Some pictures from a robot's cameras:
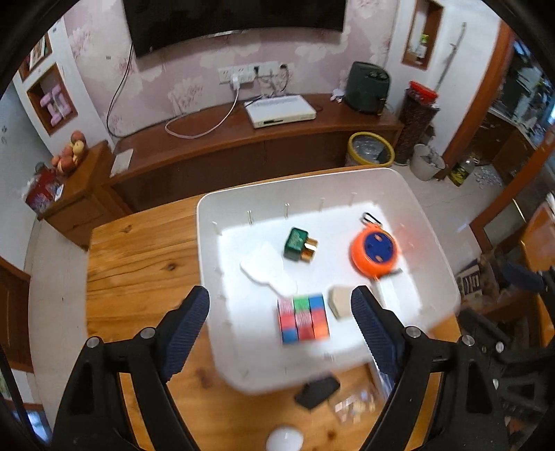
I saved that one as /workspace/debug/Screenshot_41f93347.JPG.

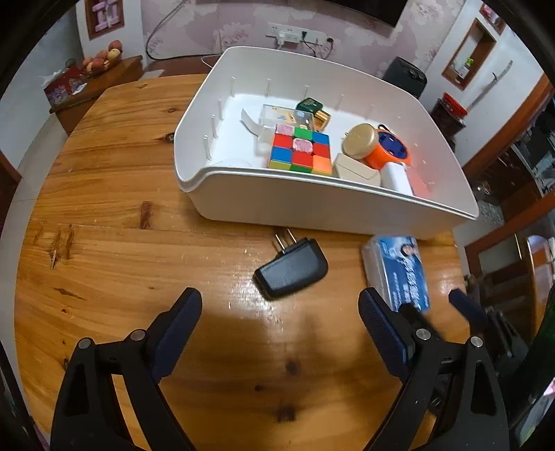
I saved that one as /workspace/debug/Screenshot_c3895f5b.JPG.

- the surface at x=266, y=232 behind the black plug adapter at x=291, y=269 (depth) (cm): 3.4
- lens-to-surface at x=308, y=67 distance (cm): 23.7
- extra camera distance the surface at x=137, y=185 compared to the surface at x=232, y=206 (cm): 3.2
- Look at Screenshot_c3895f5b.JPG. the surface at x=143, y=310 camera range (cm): 15.0
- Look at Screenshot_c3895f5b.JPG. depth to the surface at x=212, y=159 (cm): 21.9
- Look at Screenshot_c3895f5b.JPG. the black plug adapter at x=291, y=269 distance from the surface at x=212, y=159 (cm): 14.8
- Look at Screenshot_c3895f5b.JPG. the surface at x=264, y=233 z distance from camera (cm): 19.9
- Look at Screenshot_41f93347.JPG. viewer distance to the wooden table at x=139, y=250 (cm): 31.5
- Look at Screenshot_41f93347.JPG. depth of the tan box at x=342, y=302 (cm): 26.1
